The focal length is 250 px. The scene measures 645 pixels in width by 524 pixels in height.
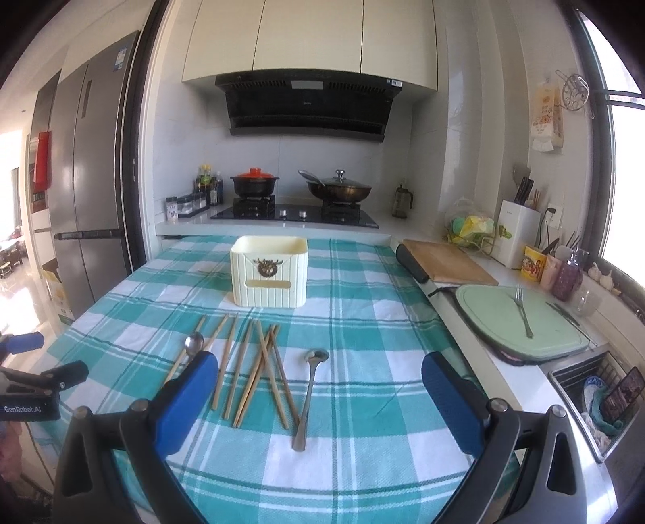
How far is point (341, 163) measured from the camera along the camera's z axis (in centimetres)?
134.9

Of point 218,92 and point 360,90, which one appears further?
point 218,92

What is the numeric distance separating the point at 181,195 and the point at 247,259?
0.955 metres

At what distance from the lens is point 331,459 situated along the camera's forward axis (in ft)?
0.770

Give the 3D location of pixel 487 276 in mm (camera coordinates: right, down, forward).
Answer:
(477, -8, 587)

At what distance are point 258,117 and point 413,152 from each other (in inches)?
35.19

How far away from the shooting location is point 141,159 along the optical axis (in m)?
0.732

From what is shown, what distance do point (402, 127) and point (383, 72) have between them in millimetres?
481

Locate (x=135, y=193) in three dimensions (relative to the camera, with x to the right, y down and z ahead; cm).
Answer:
(-77.0, -35.9, 78.7)

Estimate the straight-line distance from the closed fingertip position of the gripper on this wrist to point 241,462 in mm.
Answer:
216

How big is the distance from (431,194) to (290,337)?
0.977m

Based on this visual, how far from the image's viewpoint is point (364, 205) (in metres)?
1.454

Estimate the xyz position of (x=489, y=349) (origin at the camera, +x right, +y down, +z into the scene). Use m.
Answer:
(0.286, 0.118, 0.331)

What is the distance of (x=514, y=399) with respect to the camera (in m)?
0.235

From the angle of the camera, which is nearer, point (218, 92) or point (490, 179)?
point (490, 179)

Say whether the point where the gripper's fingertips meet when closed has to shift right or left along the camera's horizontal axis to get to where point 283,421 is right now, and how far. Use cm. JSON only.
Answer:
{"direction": "left", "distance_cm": 4.7}

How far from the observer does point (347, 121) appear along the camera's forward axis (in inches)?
44.91

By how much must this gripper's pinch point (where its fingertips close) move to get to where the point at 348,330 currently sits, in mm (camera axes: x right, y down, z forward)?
(56, 64, 349)

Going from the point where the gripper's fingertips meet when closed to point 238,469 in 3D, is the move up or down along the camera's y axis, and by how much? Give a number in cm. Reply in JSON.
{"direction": "down", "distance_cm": 17.9}

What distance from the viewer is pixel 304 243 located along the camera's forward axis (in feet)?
1.857

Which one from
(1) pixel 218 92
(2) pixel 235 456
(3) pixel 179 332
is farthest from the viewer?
(1) pixel 218 92

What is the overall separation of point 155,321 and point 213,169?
1233mm

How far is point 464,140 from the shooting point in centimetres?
83.1

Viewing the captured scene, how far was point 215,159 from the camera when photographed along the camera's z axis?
51.91 inches

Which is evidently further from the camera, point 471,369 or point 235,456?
point 471,369

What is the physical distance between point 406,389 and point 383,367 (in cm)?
5.9

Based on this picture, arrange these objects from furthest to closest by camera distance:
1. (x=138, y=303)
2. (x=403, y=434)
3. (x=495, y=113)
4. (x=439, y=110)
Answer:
(x=439, y=110) > (x=495, y=113) > (x=138, y=303) > (x=403, y=434)
